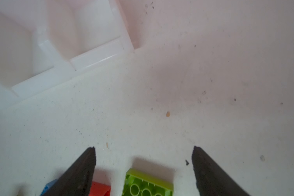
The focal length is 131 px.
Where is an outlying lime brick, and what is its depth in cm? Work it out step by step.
Position in the image: (149, 184)
Edge pixels: (124, 182), (170, 182)
Span in the image = 170 - 124 = 46 px
Real span ≈ 6.4 cm
Depth = focal length * real span / span in the image = 131 * 6.4 / 46 = 18.2 cm
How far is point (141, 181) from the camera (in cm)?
17.8
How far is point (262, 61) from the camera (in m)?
0.195
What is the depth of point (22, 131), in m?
0.259
